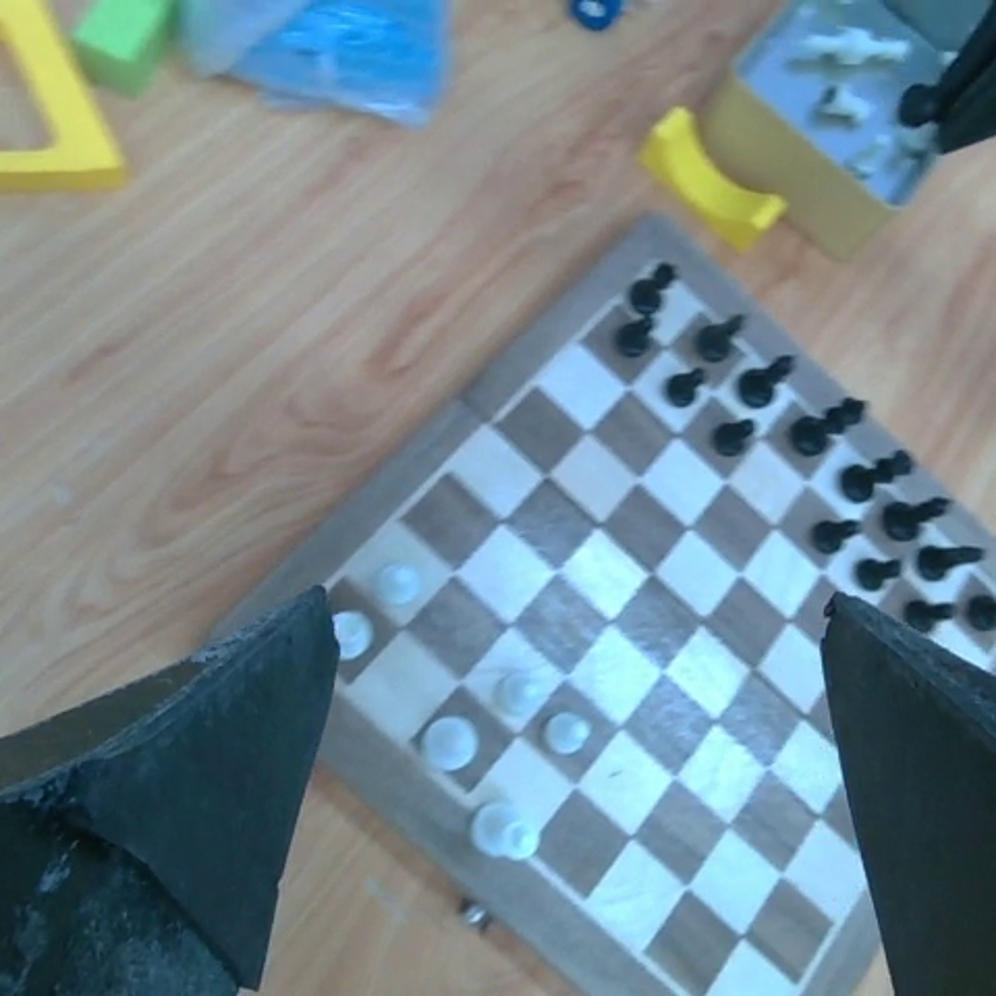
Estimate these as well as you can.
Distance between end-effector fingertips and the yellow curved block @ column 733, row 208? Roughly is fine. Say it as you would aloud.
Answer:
fifteen inches
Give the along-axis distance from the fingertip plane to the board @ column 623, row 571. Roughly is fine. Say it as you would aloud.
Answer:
five inches
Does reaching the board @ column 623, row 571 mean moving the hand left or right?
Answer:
right
